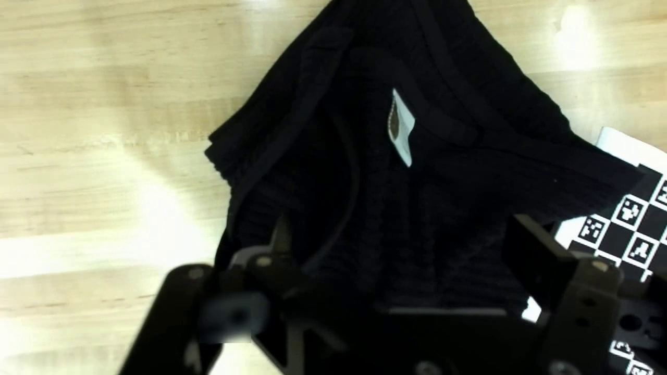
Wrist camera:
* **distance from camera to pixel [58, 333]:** 26cm
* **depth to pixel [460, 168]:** 26cm
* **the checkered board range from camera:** 27cm
